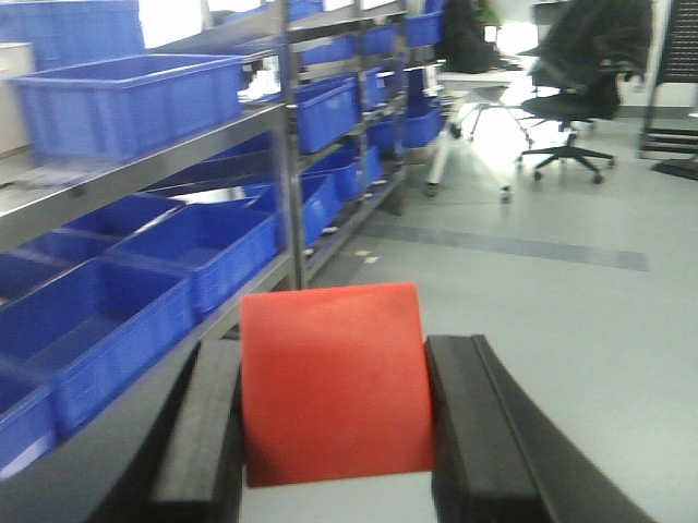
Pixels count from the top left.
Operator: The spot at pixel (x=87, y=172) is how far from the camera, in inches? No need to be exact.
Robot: About 41 inches.
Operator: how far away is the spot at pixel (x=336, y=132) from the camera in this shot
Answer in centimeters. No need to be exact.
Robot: About 201 centimeters.
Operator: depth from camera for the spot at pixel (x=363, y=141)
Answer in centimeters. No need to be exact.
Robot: About 231 centimeters.
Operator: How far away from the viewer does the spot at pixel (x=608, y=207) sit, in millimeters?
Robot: About 3079 millimeters.
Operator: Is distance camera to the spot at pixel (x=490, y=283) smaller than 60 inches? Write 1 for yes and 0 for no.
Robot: 0
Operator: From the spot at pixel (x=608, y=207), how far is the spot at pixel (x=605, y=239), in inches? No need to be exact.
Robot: About 18 inches.
